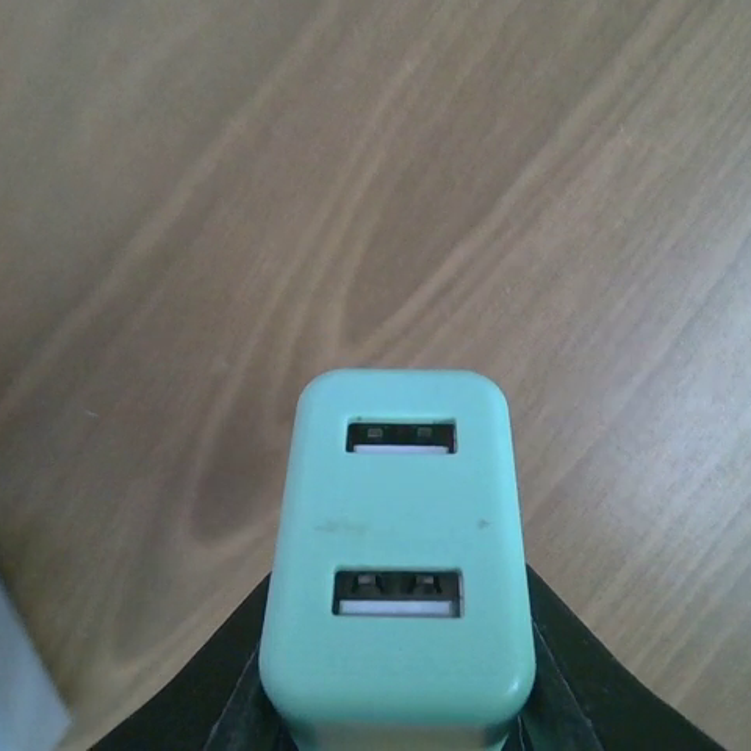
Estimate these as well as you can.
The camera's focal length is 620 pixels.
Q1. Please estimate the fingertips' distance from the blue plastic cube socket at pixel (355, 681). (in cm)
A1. 4.1

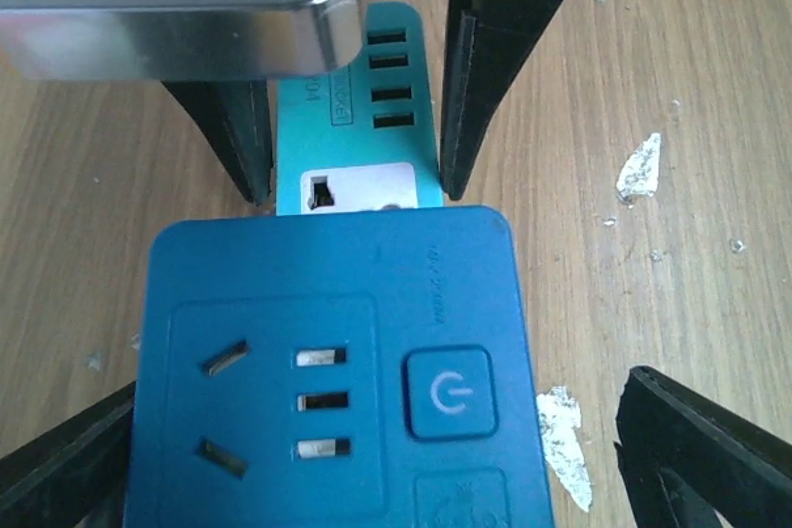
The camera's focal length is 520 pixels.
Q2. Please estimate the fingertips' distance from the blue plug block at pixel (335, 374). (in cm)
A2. 2.6

